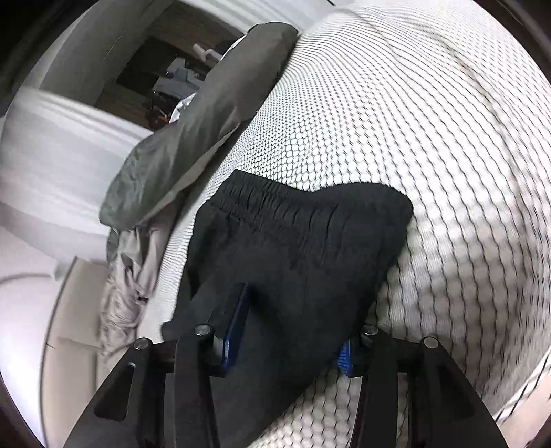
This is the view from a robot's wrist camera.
Prompt: Which sits further from the lens, the point at (218, 85) or the point at (153, 79)?
Response: the point at (153, 79)

Prompt: From the camera, how far is the grey pillow located at (192, 137), in mm? A rough figure will do.
Response: ~435 mm

Prompt: What's the depth to the point at (281, 83), in mm? A rough figure will do.
Response: ~412 mm

Prompt: Estimate depth: the point at (274, 168). I need it in mm. A rough figure will do.
Response: ~285 mm

Prompt: In this picture, how far from the camera is the point at (188, 177), in mm? A rough figure will do.
Response: ~509 mm

Prompt: Find the depth of the point at (248, 147). I need it in mm. A rough figure will do.
Response: ~391 mm

Prompt: Please report the distance between the lens and the point at (216, 170). I need it in mm. A rough figure will do.
Response: ~514 mm

